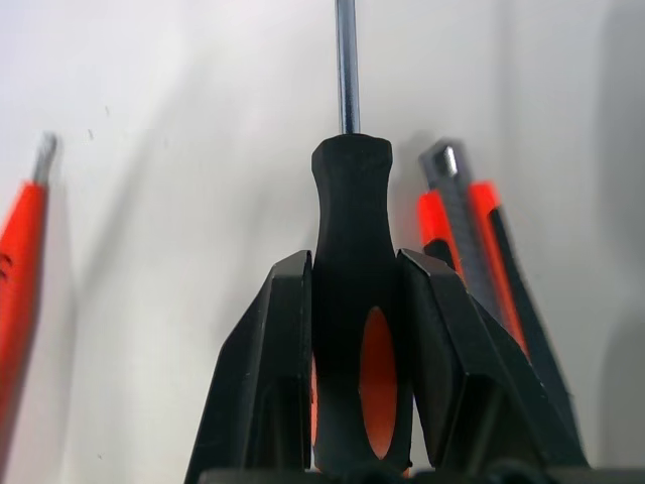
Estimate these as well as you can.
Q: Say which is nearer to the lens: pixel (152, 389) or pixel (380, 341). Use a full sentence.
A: Weighing pixel (152, 389) against pixel (380, 341) for camera distance, the nearer is pixel (380, 341).
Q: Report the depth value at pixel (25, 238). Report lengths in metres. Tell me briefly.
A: Pixel (25, 238) appears at a camera distance of 0.127 metres.
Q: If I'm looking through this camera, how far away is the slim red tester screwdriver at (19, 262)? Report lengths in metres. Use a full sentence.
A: The camera sees the slim red tester screwdriver at (19, 262) at a depth of 0.125 metres.
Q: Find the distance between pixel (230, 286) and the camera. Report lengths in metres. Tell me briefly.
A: Pixel (230, 286) has a depth from the camera of 0.127 metres.
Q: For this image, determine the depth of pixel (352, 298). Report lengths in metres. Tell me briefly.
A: The photo places pixel (352, 298) at a depth of 0.083 metres.
